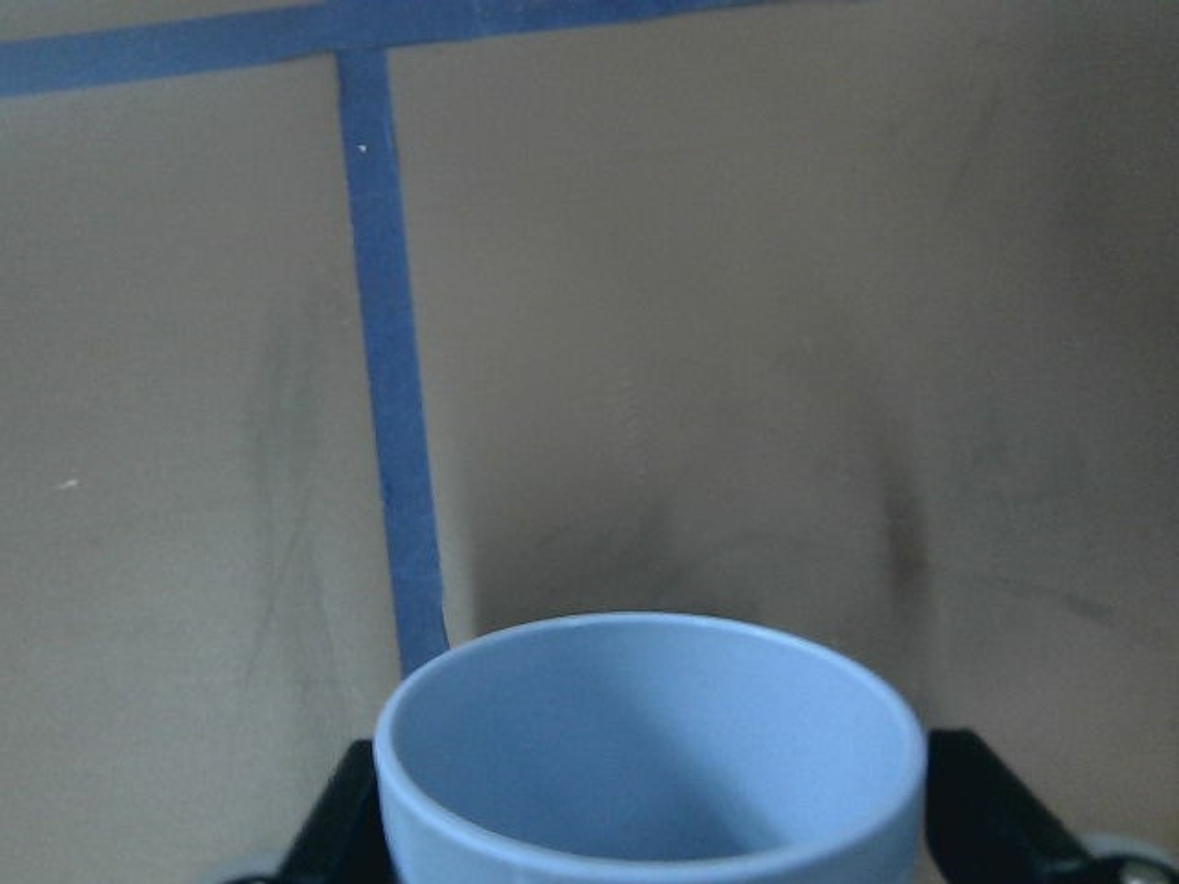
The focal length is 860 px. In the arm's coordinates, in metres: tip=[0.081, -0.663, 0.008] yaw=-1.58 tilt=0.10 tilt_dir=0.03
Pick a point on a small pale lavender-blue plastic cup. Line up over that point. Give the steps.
Small pale lavender-blue plastic cup: pixel (595, 746)
Spot straight below the gripper: (657, 752)
Gap right in the picture ≈ -0.011 m
Gap up in the picture ≈ 0.005 m
Picture right, in the arm's axes = (cos(yaw), sin(yaw)) = (cos(-1.58), sin(-1.58)) = (-0.009, -1.000)
Picture up, in the arm's axes = (-sin(yaw), cos(yaw)) = (1.000, -0.009)
Move = gap right × picture right + gap up × picture up = -0.011 × (-0.009, -1.000) + 0.005 × (1.000, -0.009) = (0.005, 0.011) m
Target = tip + move = (0.081, -0.663) + (0.005, 0.011) = (0.086, -0.652) m
Length of the move = √(0.005² + 0.011²) = 0.012 m
Lined up to begin with (within 0.02 m)? 0.012 < 0.02, so yes
